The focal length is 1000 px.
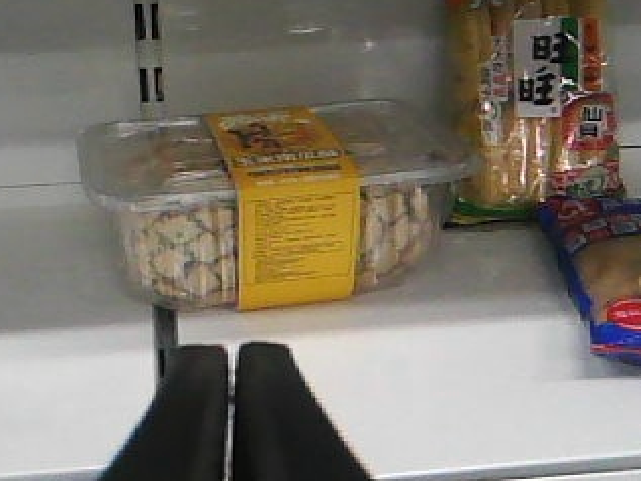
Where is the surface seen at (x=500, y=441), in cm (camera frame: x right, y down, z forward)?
(8.6, 9.7, 49.8)

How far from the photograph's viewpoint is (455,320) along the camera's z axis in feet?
1.994

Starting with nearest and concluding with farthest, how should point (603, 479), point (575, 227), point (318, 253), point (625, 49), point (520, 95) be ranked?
point (603, 479) → point (318, 253) → point (575, 227) → point (520, 95) → point (625, 49)

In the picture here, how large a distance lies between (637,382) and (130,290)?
0.310 metres

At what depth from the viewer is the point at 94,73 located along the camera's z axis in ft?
2.433

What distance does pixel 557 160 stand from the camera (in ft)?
2.380

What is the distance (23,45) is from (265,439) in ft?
2.255

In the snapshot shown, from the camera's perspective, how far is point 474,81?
72.1 centimetres

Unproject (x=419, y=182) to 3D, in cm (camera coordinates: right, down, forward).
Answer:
(5.9, -3.4, 59.9)

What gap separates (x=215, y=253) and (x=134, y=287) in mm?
63

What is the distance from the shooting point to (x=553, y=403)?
528 mm

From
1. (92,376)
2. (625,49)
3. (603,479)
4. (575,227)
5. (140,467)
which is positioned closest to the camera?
(140,467)

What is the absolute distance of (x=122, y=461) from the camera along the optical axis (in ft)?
0.289

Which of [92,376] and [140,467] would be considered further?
[92,376]

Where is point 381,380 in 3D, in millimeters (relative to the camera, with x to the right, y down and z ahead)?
(32, 76, 546)

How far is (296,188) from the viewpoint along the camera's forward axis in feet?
1.870

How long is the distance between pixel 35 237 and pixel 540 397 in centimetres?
38.5

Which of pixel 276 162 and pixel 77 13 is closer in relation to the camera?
pixel 276 162

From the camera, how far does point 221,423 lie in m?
0.096

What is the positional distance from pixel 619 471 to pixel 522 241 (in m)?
0.246

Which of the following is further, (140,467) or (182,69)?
(182,69)

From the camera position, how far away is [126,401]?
21.01 inches

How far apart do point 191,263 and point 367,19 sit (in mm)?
268
